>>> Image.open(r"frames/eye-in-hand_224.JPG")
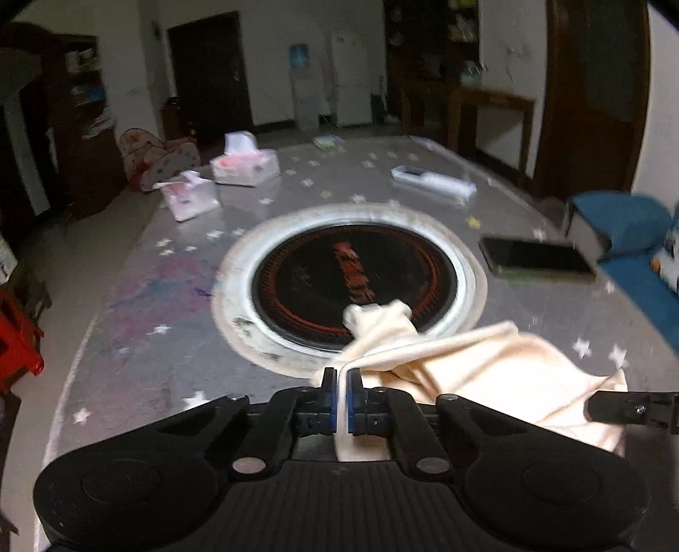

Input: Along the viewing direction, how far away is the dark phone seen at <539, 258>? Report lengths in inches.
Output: roughly 13.3 in
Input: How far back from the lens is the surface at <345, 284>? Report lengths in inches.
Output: roughly 13.5 in
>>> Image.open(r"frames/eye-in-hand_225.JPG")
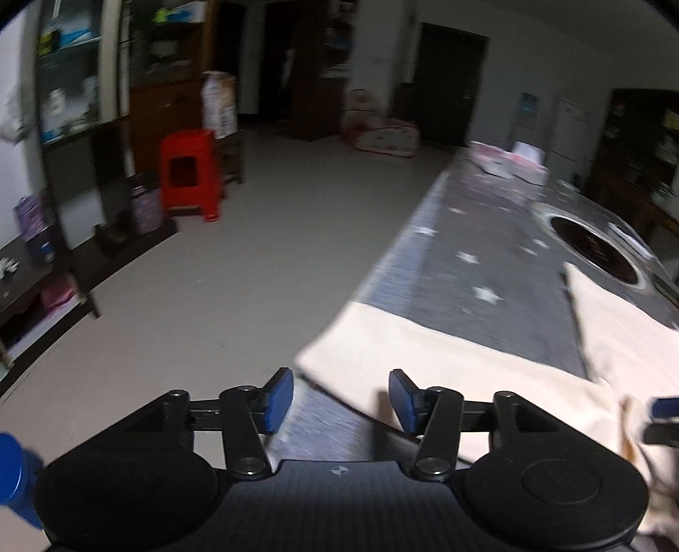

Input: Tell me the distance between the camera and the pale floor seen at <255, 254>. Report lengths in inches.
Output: roughly 58.0 in
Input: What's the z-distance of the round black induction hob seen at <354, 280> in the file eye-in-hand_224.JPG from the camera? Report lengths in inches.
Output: roughly 13.7 in
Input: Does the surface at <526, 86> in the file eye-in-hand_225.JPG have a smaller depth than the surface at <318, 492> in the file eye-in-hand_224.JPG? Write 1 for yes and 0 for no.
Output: 0
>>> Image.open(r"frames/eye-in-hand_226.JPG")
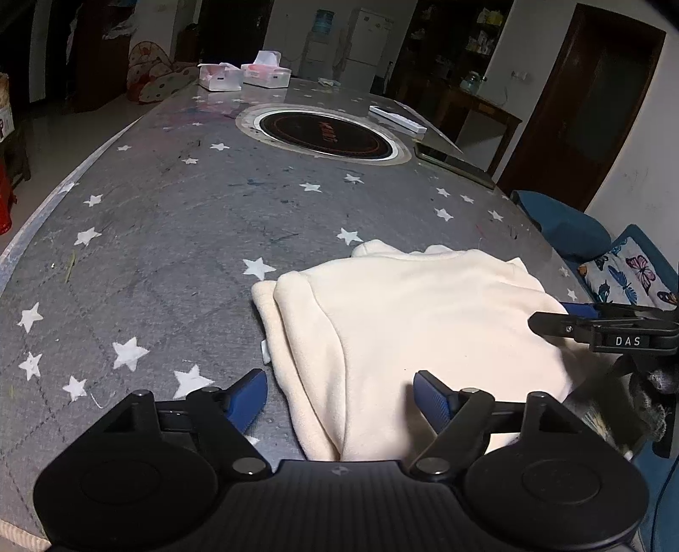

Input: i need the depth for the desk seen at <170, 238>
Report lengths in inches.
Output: roughly 8.7 in
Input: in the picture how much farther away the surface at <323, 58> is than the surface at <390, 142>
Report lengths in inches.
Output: roughly 119.0 in
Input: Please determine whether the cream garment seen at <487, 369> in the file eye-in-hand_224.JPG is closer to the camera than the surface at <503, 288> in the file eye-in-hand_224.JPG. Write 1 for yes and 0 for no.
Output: 1
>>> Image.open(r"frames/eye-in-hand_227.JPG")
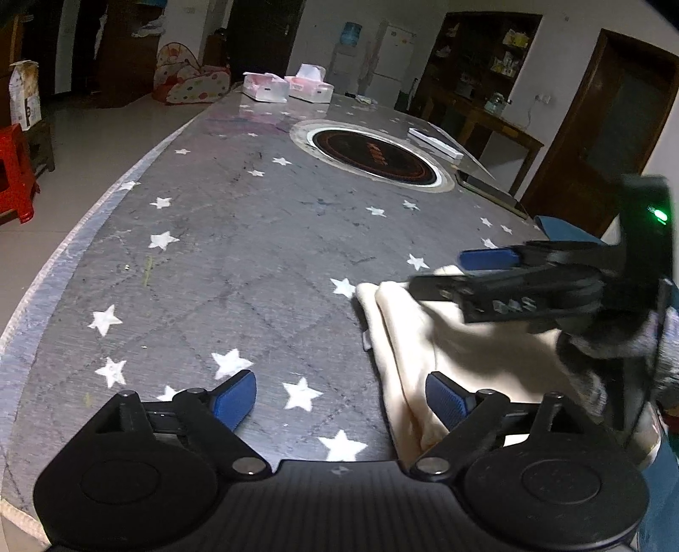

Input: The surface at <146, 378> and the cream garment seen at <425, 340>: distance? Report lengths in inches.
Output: roughly 6.8 in
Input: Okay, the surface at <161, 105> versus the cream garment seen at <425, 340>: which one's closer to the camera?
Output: the cream garment seen at <425, 340>
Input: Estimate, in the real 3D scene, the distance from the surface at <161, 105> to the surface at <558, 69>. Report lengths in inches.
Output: roughly 149.1 in
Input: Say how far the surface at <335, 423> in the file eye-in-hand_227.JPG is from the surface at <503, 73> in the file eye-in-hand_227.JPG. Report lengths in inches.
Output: roughly 145.5 in
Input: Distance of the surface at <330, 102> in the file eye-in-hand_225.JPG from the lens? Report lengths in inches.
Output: roughly 134.5 in
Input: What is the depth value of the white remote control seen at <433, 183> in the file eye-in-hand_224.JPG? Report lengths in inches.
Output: roughly 20.1 in
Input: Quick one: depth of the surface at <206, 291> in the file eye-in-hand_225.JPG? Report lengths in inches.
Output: roughly 48.5 in
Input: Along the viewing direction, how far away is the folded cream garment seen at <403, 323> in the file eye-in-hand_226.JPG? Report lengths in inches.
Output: roughly 7.4 in
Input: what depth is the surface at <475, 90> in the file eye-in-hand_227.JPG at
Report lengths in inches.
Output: roughly 114.4 in
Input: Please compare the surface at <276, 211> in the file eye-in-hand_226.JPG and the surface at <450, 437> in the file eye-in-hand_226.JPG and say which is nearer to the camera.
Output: the surface at <450, 437> in the file eye-in-hand_226.JPG
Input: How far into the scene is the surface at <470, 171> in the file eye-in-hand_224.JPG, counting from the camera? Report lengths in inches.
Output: roughly 23.6 in
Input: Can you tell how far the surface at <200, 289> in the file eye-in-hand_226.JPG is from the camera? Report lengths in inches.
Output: roughly 7.8 in
